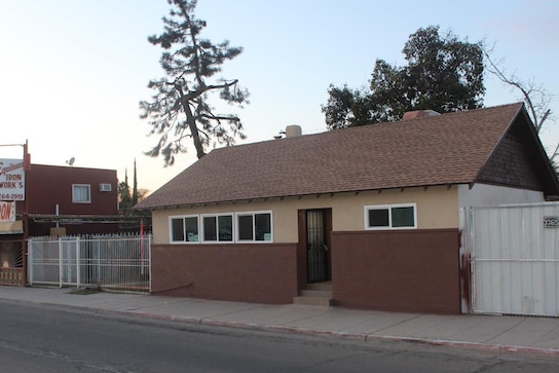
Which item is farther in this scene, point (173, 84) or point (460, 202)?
point (173, 84)

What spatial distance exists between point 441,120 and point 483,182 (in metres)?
3.21

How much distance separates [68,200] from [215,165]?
12.2m

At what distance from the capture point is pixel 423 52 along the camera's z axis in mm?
33722

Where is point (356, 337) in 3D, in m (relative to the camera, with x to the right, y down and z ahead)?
(1.48, 2.91, 11.31)

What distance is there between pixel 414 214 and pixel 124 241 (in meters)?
11.2

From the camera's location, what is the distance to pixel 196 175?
69.1 ft

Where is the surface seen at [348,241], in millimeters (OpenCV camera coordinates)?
(1744, 1398, 14811)

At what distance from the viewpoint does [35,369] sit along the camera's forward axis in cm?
904

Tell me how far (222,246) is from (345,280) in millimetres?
4520

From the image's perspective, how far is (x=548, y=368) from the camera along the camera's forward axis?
856 cm

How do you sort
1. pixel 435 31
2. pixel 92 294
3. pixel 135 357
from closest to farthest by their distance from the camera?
pixel 135 357
pixel 92 294
pixel 435 31

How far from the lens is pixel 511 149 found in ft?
51.6

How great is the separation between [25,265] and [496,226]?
20146mm

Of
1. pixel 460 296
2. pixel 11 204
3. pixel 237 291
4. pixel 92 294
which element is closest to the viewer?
pixel 460 296

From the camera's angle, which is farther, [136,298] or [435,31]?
[435,31]

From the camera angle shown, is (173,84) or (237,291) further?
(173,84)

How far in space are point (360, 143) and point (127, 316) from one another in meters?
8.31

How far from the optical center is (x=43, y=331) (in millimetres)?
13129

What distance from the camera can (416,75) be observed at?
33.3 metres

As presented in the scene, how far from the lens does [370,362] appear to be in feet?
30.5

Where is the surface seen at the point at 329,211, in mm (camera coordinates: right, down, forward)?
(1476, 733, 17461)

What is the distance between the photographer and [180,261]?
62.3 ft
